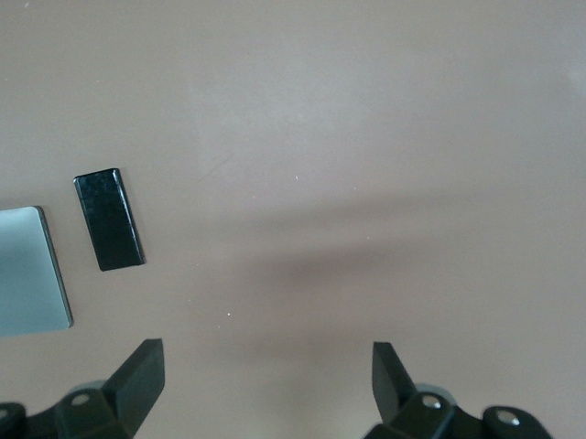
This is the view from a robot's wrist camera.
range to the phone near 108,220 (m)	0.56
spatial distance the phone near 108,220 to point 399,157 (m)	0.46
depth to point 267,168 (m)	0.54
